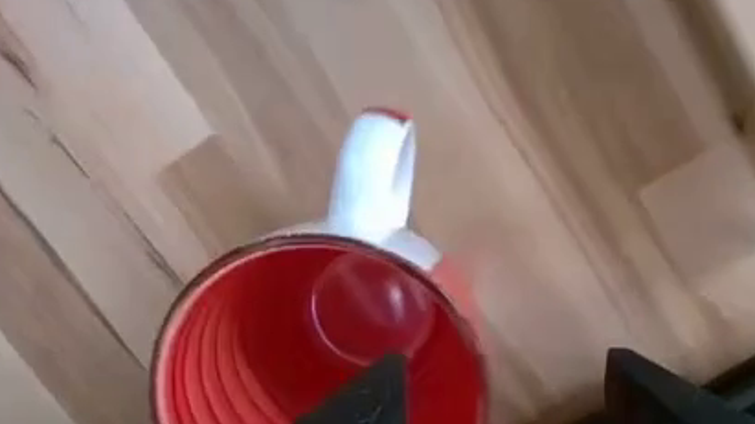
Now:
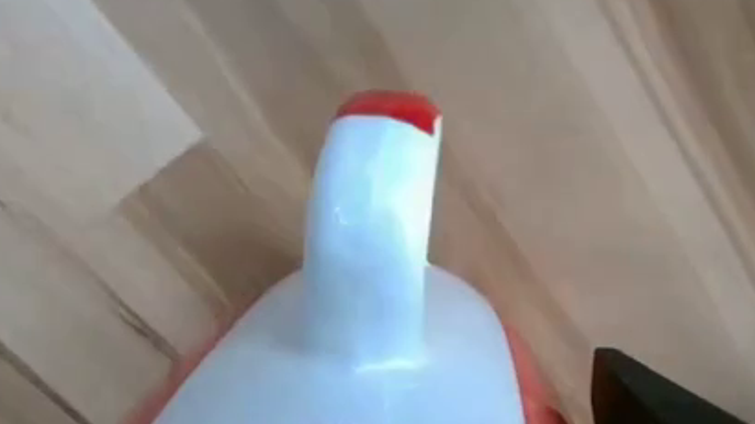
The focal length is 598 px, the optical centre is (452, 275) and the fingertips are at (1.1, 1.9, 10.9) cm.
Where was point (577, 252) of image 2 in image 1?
[457, 222]
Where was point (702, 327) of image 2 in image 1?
[544, 280]
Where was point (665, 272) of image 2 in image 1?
[517, 239]
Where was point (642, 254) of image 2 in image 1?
[500, 225]
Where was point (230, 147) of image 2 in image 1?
[229, 141]
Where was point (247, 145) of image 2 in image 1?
[239, 140]
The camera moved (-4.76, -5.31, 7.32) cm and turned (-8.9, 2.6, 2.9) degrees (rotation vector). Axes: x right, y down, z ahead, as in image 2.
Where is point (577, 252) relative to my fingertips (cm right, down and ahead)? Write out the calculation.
Same point in image 1: (457, 222)
Lens distortion: small
Without the rotation = (457, 222) rotated by (8.9, -2.6, -2.9) degrees = (424, 127)
Disparity in x = 424 - 577 = -153 px
Pixels from centre = 424 - 452 = -28 px
Depth = (focal length * move right - pixels from centre * move ahead) / disparity = (598 * (-4.76) - (-28) * 7.32) / (-153) = (-2846.48 - (-204.96)) / (-153) = -2641.52 / (-153) = 17.3 cm
Right of the camera = (x - centre x) * depth / focal length = (577 - 452) * 17.3 / 598 = 3.6 cm
Down from the camera = (y - centre y) * depth / focal length = (252 - 275) * 17.3 / 598 = -0.7 cm
From the fingertips = (right, down, depth) - fingertips = (3.6, -0.7, 17.3) - (1.1, 1.9, 10.9) = (2.5, -2.6, 6.4) cm
Would the fingertips close on that exact spot? no
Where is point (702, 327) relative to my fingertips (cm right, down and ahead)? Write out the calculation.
Same point in image 1: (544, 280)
Lens distortion: small
Without the rotation = (544, 280) rotated by (8.9, -2.6, -2.9) degrees = (515, 183)
Disparity in x = 515 - 702 = -187 px
Pixels from centre = 515 - 452 = 63 px
Depth = (focal length * move right - pixels from centre * move ahead) / disparity = (598 * (-4.76) - 63 * 7.32) / (-187) = (-2846.48 - 461.16) / (-187) = -3307.64 / (-187) = 17.7 cm
Right of the camera = (x - centre x) * depth / focal length = (702 - 452) * 17.7 / 598 = 7.4 cm
Down from the camera = (y - centre y) * depth / focal length = (327 - 275) * 17.7 / 598 = 1.5 cm
From the fingertips = (right, down, depth) - fingertips = (7.4, 1.5, 17.7) - (1.1, 1.9, 10.9) = (6.3, -0.4, 6.8) cm
Would the fingertips close on that exact spot? no
